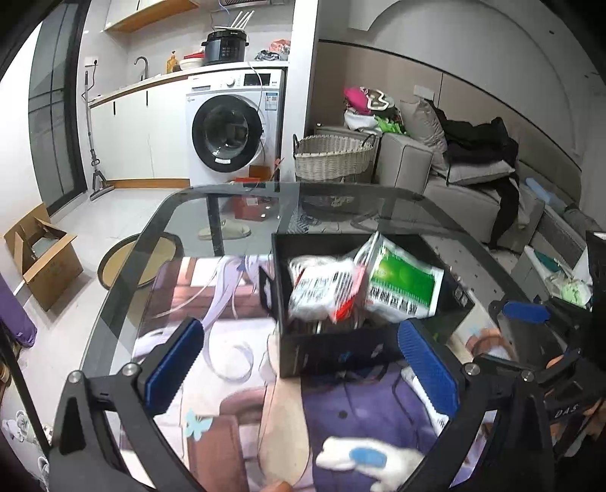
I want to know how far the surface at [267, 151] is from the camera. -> It's about 127.2 cm away.
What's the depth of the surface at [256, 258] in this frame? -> It's roughly 31.1 cm from the lens.
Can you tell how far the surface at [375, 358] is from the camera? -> Close to 18.2 cm.
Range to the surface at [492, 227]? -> 117.7 cm, roughly.
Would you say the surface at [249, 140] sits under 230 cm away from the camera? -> yes
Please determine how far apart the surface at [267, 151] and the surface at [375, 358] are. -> Looks like 131.3 cm.
